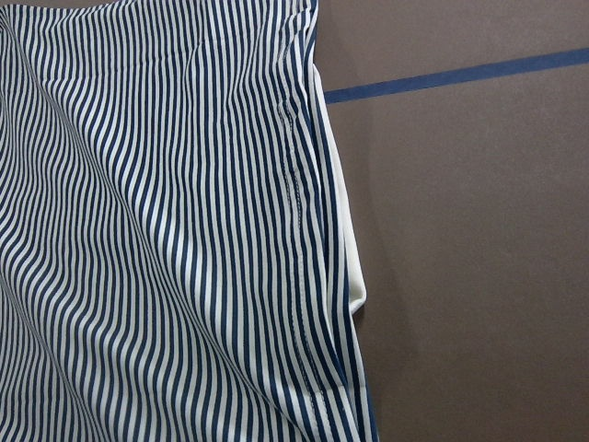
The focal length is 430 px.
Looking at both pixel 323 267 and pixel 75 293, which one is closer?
pixel 323 267

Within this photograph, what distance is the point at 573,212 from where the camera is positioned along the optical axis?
0.216m

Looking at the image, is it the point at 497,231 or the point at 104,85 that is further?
the point at 104,85

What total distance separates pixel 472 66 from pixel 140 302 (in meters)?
0.259

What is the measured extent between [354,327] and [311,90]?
14.8 cm

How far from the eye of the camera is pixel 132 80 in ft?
1.150

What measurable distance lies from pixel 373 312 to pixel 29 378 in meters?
0.238

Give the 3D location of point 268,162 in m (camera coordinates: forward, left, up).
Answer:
(0.274, 0.018, 0.037)

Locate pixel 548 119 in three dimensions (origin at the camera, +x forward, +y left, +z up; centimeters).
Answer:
(23.5, -14.0, 5.6)

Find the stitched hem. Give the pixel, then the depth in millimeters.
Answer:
[294, 184], 261 millimeters

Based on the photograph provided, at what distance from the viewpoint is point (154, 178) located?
0.997ft

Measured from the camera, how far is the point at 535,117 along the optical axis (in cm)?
23.8

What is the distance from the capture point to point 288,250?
0.248m

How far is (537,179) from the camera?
8.94 inches

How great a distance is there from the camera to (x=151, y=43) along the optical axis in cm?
35.6

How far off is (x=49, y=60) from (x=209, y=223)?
0.248 metres

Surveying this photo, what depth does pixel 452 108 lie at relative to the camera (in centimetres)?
25.5

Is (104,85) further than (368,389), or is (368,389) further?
(104,85)
